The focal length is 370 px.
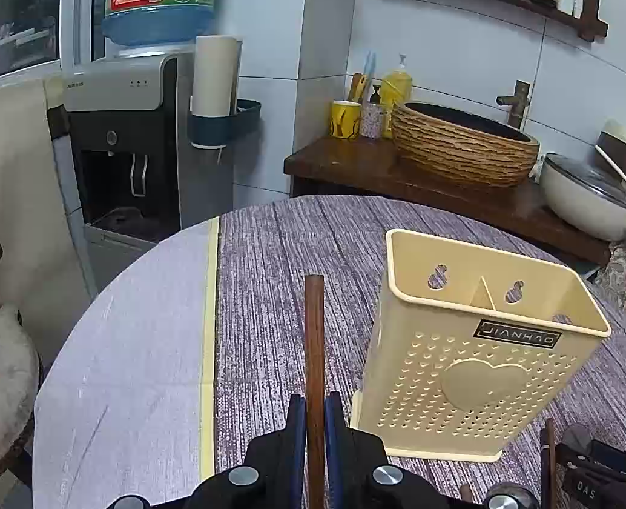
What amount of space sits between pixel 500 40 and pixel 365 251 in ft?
3.030

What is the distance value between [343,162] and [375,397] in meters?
0.699

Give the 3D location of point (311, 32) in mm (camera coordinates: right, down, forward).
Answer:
(-4, -542, 785)

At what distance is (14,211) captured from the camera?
64.0 cm

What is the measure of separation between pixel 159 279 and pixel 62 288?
64.1 cm

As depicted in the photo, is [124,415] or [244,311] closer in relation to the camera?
[124,415]

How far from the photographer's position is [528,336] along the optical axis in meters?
0.171

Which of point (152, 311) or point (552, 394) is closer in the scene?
point (552, 394)

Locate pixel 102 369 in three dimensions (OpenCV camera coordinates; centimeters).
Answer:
(-19.5, 9.9, 29.1)

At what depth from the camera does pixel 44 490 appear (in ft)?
0.597

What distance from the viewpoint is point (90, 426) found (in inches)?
9.44

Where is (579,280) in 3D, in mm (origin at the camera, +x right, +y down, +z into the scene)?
(183, 11, 208)

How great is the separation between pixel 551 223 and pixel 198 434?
2.651ft

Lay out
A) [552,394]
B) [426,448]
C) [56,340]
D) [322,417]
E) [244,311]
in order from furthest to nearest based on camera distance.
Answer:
[56,340] → [244,311] → [426,448] → [552,394] → [322,417]

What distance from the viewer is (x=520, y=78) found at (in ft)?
3.058

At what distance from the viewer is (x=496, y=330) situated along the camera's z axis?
0.173 meters

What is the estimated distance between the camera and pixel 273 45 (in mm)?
775

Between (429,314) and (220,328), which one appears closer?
(429,314)

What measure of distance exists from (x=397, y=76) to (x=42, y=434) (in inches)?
45.57

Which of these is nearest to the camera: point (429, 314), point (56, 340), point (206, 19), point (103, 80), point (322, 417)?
point (322, 417)

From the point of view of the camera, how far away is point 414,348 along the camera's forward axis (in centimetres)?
18.7

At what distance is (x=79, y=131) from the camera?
704 millimetres

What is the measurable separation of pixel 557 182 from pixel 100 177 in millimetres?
1073
